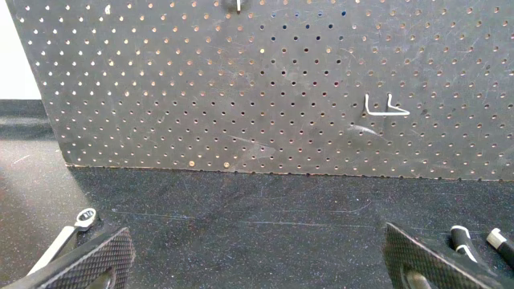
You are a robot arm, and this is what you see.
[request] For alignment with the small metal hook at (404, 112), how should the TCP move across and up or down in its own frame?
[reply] right: 6.8 in; down: 1.3 in
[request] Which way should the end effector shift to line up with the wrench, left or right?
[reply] left
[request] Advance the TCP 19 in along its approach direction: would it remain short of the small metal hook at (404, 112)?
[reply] no
